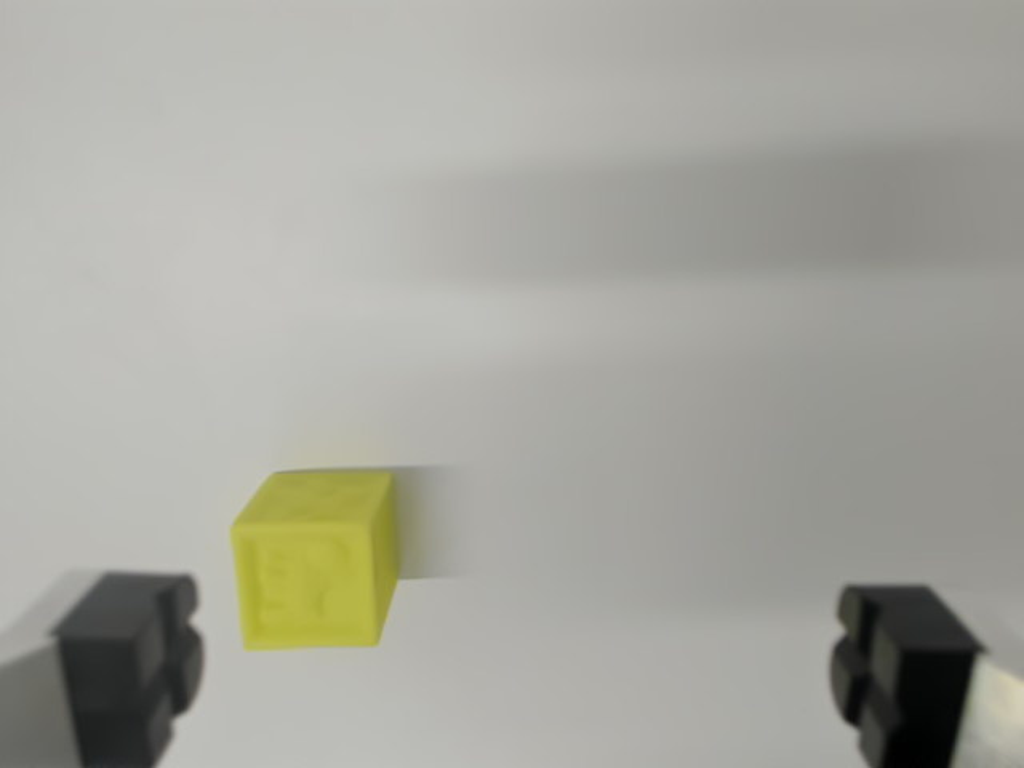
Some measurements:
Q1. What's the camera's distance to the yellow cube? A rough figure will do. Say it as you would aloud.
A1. Three hundred nineteen millimetres

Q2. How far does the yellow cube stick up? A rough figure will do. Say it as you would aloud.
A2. Fifty millimetres

